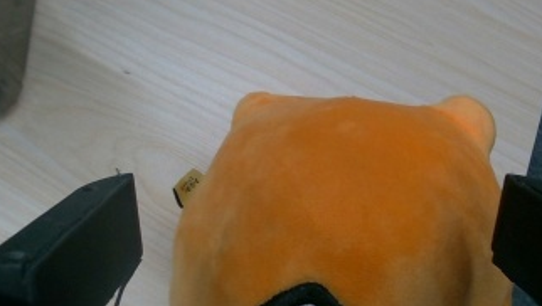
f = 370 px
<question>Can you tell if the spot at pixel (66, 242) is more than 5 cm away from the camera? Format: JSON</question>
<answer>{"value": true}</answer>
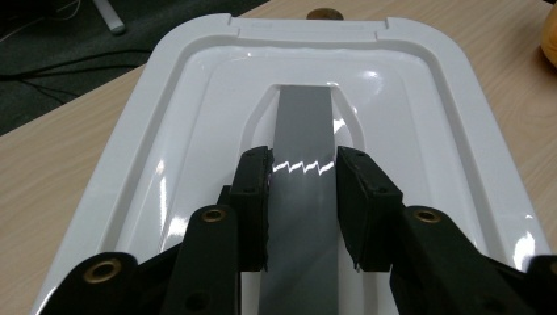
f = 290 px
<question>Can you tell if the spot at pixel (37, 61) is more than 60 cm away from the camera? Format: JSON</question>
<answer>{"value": true}</answer>
